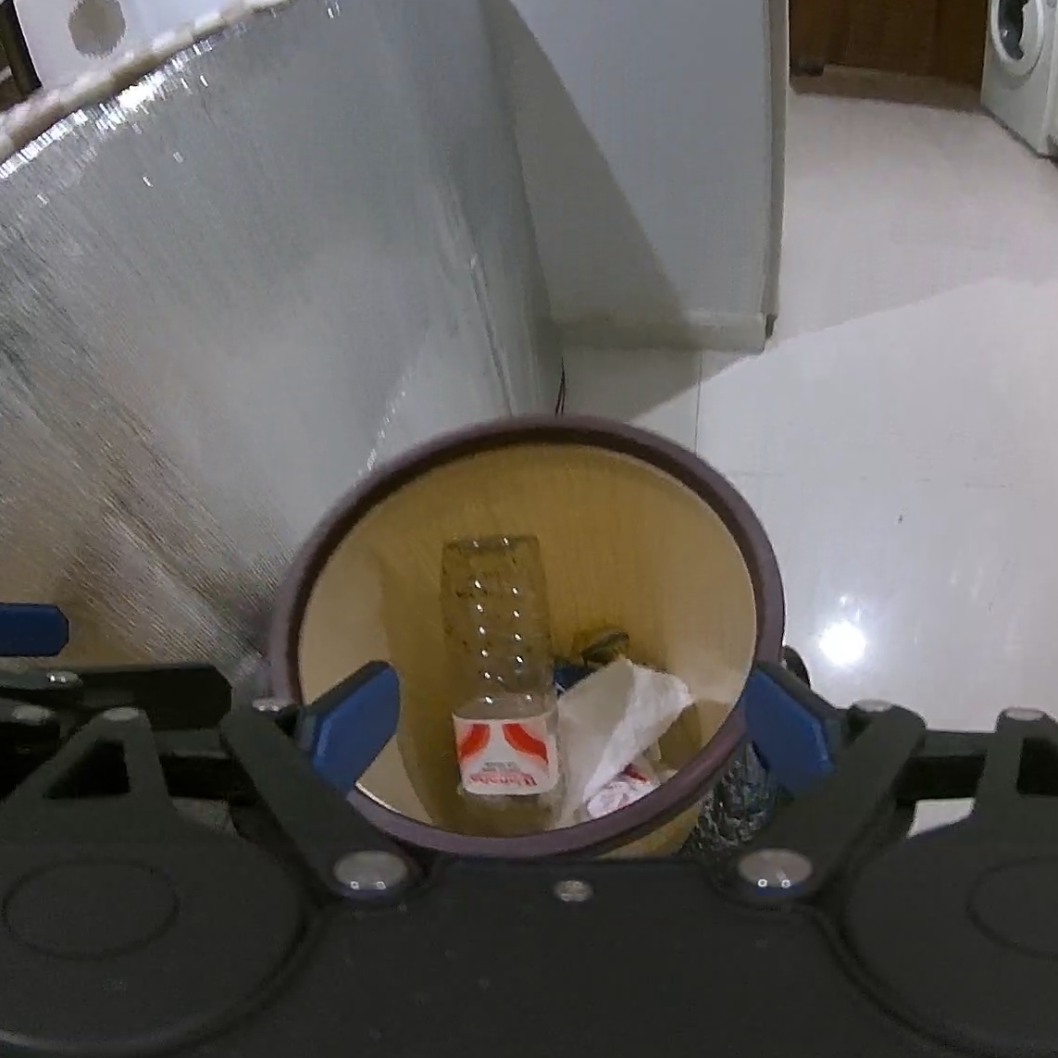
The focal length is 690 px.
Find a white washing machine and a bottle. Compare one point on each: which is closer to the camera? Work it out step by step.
White washing machine: at (1024, 16), depth: about 155.0 cm
Bottle: at (494, 596), depth: about 40.6 cm
Compare the depths: 40.6 < 155.0
Closer to the camera: bottle
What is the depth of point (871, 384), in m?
1.117
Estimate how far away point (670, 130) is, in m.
0.925
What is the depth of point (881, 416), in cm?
106.5
